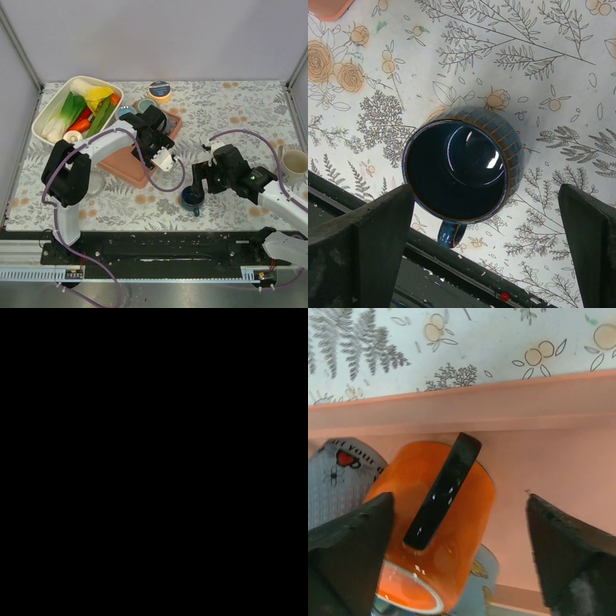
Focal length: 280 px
Is the blue mug @ [462, 164] located at the right of the gripper, in this picture? (yes/no)
No
From the fingertips, how far forward (along the gripper axis) is the blue mug @ [462, 164]?
72 mm
